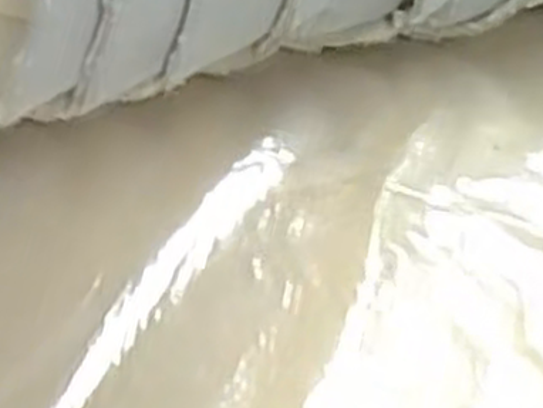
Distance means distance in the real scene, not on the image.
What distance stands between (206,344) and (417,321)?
0.246 ft

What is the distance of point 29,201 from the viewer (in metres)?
0.45

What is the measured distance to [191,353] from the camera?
1.314 ft

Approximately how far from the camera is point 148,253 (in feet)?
1.39

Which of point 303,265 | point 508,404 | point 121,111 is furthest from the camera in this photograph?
point 121,111

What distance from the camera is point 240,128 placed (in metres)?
0.47

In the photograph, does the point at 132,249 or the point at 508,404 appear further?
the point at 132,249

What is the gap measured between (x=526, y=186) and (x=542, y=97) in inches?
2.14

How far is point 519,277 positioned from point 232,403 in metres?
0.12

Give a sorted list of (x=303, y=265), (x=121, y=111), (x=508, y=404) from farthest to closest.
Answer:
1. (x=121, y=111)
2. (x=303, y=265)
3. (x=508, y=404)

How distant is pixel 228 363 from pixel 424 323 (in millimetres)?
71

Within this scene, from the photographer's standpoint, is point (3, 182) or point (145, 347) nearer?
point (145, 347)

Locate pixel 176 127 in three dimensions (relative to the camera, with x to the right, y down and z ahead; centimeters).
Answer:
(-3.8, -3.1, 46.7)

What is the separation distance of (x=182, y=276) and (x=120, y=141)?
74 mm

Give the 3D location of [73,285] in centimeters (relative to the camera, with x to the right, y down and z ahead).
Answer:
(-7.1, 2.9, 41.7)

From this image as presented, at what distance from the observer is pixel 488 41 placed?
1.613 ft

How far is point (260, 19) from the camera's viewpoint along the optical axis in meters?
0.44

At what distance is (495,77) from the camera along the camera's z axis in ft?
1.59

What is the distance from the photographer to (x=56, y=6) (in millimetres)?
408

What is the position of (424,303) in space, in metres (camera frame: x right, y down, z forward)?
(0.055, 0.036, 0.408)

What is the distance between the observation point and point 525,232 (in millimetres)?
429

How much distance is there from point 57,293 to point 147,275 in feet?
0.11
